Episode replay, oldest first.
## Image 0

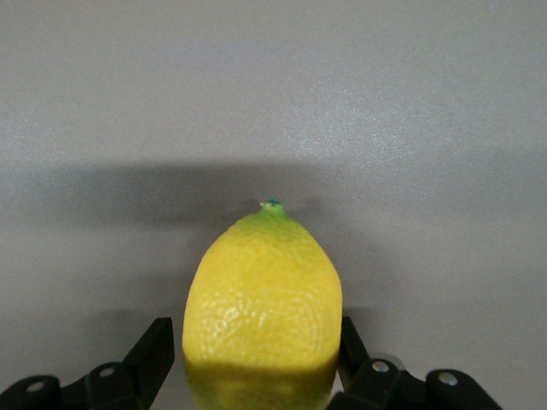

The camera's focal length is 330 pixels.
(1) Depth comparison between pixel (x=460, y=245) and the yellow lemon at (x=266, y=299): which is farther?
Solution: pixel (x=460, y=245)
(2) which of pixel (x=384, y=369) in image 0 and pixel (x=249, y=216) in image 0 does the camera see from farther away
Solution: pixel (x=249, y=216) in image 0
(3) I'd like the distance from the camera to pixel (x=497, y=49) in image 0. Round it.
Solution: 6 inches
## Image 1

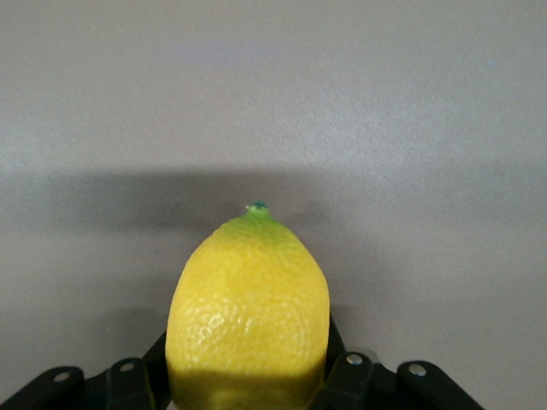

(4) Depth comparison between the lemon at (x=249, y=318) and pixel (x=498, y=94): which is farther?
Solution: pixel (x=498, y=94)
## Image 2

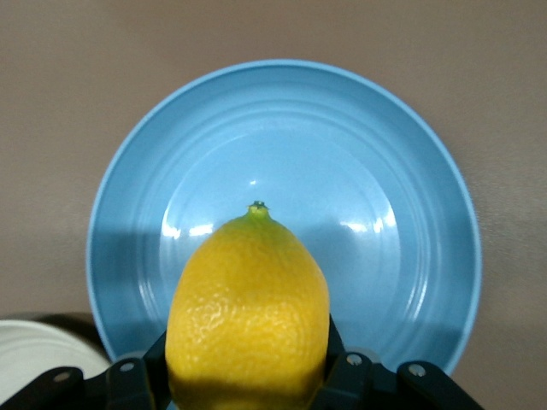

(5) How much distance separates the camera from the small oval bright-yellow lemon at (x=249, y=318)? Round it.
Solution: 4 inches
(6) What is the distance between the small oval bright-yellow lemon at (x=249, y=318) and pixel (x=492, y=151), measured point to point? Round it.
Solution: 6 inches
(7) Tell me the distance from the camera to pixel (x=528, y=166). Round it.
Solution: 7 inches
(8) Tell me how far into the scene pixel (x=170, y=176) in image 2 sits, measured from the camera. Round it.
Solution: 8 inches
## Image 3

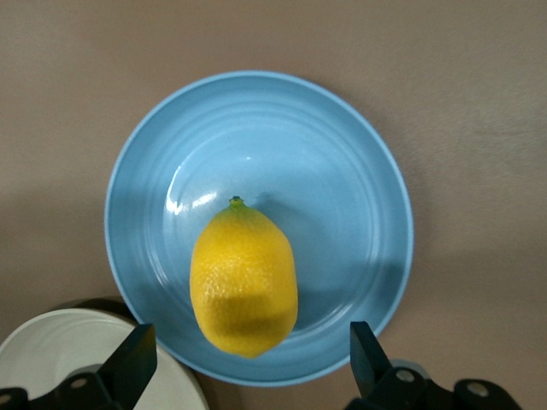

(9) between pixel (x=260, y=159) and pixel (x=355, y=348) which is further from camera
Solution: pixel (x=260, y=159)
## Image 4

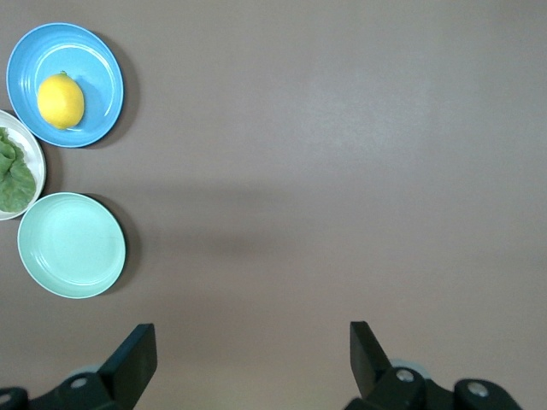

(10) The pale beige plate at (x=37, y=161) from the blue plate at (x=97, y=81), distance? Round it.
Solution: 7 inches
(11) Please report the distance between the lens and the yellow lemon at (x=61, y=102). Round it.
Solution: 20 inches
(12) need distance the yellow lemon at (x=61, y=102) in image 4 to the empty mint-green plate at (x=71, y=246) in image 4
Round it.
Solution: 10 inches
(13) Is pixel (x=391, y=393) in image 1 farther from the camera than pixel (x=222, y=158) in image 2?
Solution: no
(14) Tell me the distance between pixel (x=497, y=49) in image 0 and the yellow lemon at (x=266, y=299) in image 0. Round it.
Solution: 6 inches
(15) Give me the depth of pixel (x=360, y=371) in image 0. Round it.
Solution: 4 inches
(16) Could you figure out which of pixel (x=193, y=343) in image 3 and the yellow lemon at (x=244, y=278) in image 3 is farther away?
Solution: pixel (x=193, y=343) in image 3
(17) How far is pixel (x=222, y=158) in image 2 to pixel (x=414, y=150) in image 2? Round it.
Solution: 4 inches
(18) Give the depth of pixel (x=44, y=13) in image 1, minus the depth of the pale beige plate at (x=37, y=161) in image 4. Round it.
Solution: -17 inches
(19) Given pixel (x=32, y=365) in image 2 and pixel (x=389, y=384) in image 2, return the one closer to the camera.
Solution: pixel (x=389, y=384) in image 2
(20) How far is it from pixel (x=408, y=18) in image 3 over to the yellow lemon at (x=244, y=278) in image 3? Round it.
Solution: 7 inches
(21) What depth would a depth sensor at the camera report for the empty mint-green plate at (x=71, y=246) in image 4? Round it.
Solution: 24 inches
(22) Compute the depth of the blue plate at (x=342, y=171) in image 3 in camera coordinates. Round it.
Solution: 8 inches
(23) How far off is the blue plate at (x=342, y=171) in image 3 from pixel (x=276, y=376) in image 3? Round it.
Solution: 5 inches
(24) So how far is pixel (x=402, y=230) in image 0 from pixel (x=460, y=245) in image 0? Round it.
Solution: 1 inch
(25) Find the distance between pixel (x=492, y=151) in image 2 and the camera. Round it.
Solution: 7 inches
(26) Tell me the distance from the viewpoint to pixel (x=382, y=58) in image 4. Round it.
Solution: 21 inches
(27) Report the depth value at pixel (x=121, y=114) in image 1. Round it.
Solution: 6 inches
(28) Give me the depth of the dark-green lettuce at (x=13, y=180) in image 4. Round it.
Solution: 23 inches
